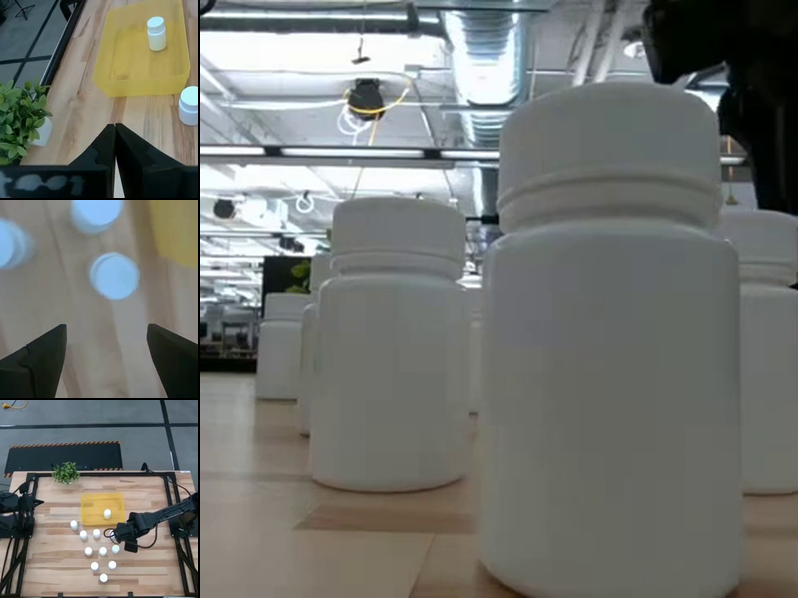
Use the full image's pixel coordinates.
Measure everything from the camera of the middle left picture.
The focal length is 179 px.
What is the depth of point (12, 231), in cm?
13.1
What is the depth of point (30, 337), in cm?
22.3
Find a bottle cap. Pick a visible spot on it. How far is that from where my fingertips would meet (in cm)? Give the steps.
Where the fingertips would meet: pixel (107, 330), depth: about 10.9 cm
Bottle cap: pixel (114, 275), depth: about 14.2 cm
Forward = object depth - fingertip depth = 14.2 - 10.9 = 3.3 cm
Right of the fingertips: about 0.9 cm
Down from the fingertips: about -3.8 cm
Distance = sqrt(forward^2 + right^2 + down^2) = sqrt(3.3^2 + 0.9^2 + (-3.8)^2) = 5.1 cm
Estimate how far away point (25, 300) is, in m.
0.21
